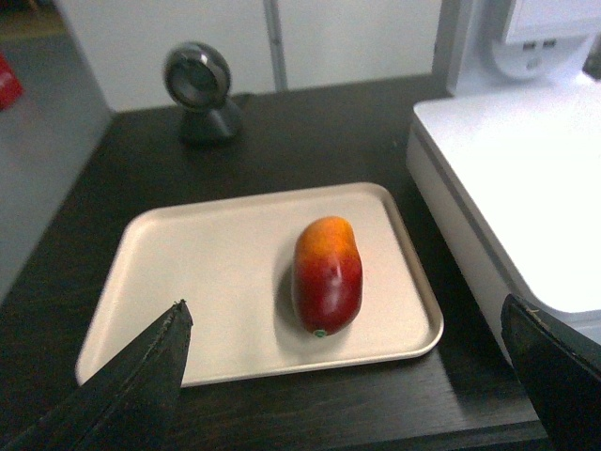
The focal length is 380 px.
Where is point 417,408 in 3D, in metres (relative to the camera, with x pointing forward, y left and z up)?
(0.269, -0.078, -0.127)

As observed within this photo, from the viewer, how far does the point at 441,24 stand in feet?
1.58

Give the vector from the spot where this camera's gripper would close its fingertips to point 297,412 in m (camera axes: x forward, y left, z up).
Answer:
(0.174, 0.017, -0.110)

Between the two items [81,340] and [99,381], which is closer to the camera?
[99,381]

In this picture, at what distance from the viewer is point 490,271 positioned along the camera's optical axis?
0.27m

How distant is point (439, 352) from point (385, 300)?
0.06 metres

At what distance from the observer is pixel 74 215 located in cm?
47.0

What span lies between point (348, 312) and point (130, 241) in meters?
0.26

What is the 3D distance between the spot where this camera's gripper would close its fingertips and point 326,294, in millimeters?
188

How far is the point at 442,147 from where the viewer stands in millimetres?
346

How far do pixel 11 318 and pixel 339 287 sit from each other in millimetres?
319

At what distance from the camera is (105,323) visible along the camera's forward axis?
340mm

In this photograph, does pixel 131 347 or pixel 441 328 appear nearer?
pixel 131 347

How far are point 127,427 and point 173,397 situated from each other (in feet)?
0.06

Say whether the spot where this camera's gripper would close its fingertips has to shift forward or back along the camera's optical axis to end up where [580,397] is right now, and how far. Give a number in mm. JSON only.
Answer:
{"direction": "back", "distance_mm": 26}

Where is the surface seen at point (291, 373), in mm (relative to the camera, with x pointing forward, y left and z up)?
(296, 14, -111)

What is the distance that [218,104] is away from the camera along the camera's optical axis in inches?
21.21

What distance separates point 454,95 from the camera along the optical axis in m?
0.49

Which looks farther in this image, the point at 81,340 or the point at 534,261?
the point at 81,340

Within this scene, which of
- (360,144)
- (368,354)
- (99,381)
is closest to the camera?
(99,381)

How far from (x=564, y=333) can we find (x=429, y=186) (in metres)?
0.31

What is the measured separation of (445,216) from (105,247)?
14.33 inches

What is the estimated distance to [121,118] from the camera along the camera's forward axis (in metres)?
0.66

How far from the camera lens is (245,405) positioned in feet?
0.92

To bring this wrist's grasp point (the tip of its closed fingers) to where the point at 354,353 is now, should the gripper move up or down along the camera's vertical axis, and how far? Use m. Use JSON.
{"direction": "down", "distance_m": 0.074}

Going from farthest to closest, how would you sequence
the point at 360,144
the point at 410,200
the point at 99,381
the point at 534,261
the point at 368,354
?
1. the point at 360,144
2. the point at 410,200
3. the point at 368,354
4. the point at 534,261
5. the point at 99,381

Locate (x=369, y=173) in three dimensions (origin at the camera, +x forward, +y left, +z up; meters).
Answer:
(0.476, -0.076, 0.074)
